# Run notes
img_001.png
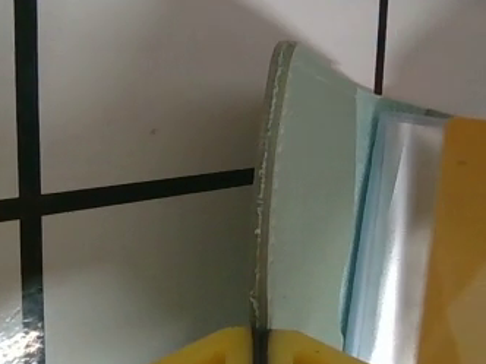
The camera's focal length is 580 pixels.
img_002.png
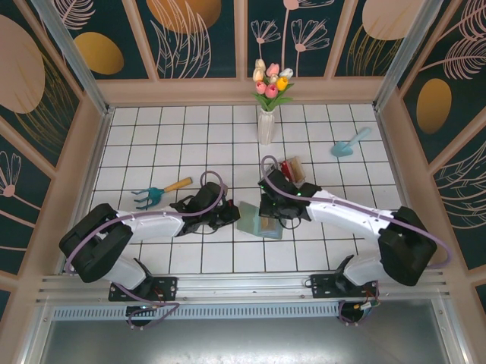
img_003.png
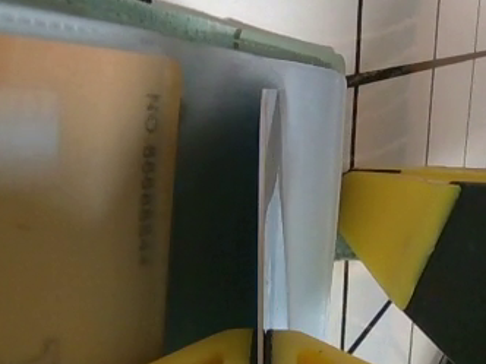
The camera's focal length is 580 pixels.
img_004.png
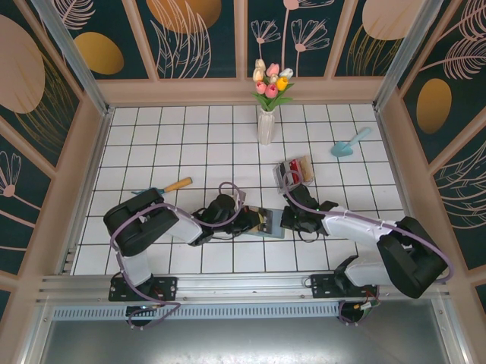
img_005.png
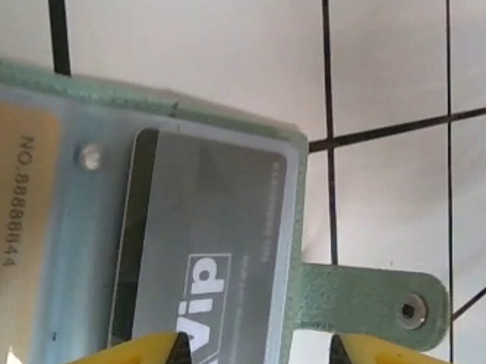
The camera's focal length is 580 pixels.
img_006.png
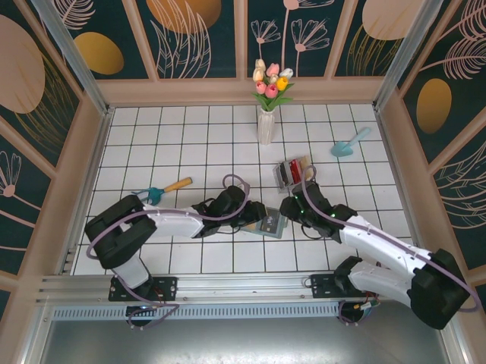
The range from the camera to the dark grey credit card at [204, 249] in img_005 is 0.145 meters.
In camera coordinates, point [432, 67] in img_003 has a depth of 0.262 meters.
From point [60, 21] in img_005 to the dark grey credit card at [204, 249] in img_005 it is 0.063 meters.
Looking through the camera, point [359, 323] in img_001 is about 0.158 meters away.
